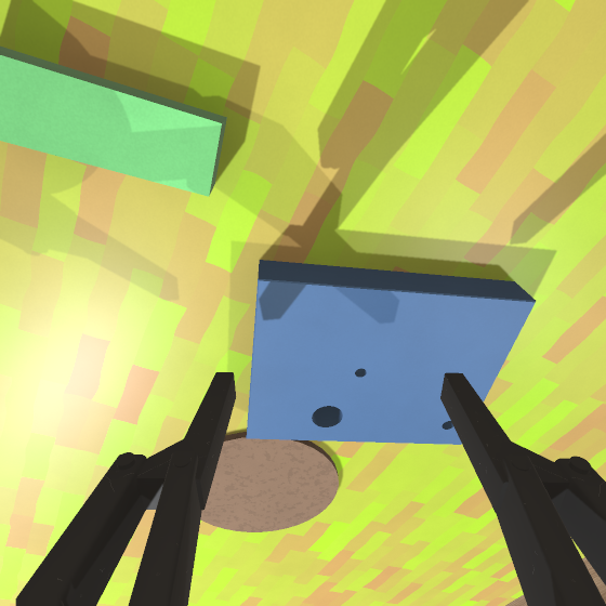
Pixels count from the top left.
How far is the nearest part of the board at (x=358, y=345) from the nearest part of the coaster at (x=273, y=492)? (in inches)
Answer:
0.6 inches.
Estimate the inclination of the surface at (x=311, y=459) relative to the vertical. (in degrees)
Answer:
90°.
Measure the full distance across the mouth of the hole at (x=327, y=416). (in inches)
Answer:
0.6 inches.
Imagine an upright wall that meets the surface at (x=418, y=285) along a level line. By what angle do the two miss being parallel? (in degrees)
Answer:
0°.
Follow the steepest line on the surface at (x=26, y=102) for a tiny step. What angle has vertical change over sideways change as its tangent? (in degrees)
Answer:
0°.
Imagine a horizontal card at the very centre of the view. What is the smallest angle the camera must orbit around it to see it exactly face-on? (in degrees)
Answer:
32°.
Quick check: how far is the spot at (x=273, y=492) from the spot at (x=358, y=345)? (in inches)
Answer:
5.3 inches.
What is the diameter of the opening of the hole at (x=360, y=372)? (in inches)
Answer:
0.2 inches.
